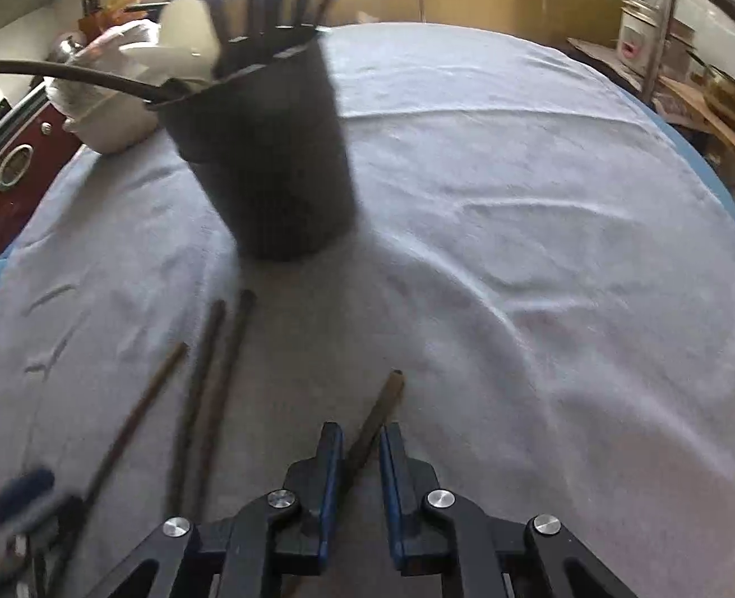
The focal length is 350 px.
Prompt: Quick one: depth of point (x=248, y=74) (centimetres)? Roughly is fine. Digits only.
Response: 9

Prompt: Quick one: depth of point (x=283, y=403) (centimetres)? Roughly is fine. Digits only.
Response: 14

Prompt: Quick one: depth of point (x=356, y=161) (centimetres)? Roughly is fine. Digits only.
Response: 21

